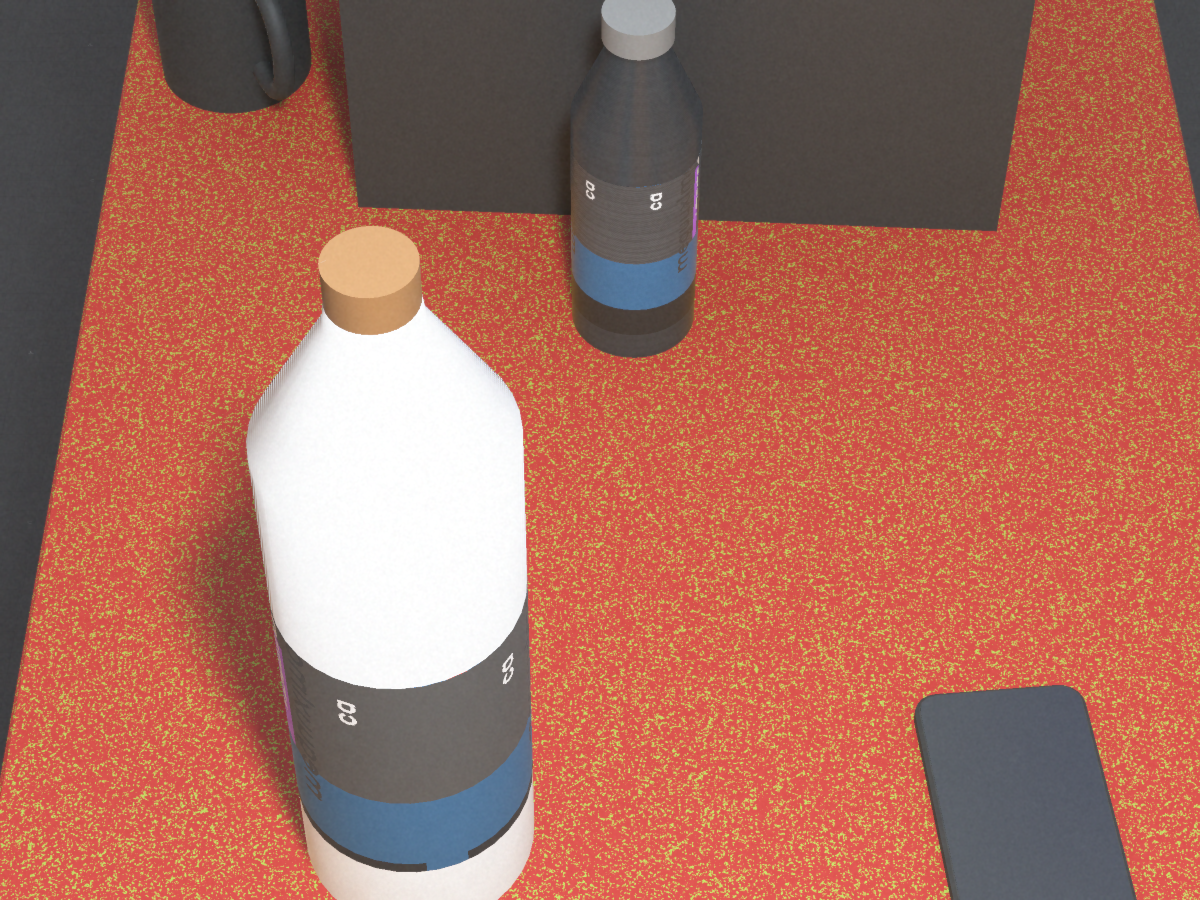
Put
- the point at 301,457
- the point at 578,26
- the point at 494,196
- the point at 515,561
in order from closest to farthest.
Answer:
the point at 301,457 < the point at 515,561 < the point at 578,26 < the point at 494,196

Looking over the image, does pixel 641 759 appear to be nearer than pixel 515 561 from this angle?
No

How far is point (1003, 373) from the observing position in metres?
1.164

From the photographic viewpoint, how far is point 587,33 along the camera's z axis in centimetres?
114.4

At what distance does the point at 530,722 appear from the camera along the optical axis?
94.9cm

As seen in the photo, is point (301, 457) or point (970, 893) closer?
point (301, 457)

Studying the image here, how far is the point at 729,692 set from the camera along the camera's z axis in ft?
3.450

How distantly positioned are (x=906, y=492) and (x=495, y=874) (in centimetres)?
26.4

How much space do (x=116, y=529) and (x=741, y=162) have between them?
1.080 ft

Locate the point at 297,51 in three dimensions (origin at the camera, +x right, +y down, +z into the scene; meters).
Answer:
(-0.147, -0.194, 1.270)

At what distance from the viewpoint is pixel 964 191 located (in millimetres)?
1204

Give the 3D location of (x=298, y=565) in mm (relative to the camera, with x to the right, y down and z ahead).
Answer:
(-95, 37, 828)

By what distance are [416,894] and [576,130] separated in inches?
12.87

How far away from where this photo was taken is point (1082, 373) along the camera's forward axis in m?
1.165

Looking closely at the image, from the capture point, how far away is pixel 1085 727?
3.383 feet

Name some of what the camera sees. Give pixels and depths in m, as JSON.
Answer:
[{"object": "bottle", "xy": [635, 186], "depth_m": 1.089}]

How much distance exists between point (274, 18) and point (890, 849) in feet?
1.575

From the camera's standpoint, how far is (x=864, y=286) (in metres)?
1.199
